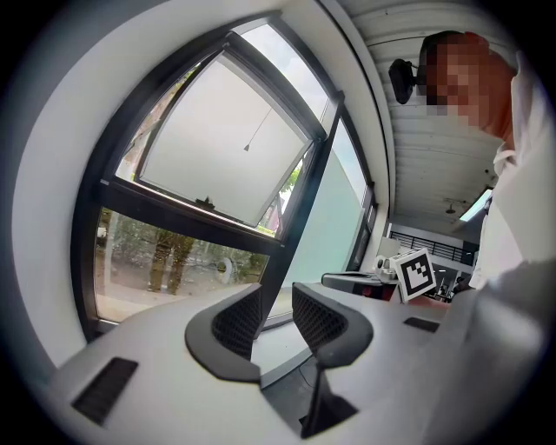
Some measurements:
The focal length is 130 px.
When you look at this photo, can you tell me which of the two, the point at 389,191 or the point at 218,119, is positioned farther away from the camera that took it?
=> The point at 389,191.
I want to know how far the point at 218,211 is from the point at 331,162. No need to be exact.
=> 103 centimeters.
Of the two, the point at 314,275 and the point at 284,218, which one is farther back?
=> The point at 314,275.
